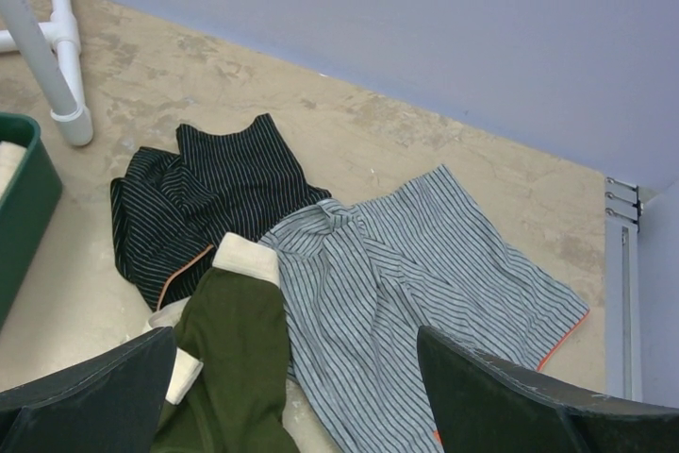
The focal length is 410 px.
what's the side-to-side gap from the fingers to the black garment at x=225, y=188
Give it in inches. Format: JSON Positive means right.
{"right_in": -3.0}

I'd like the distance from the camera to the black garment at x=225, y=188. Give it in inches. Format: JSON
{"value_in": 17.5}

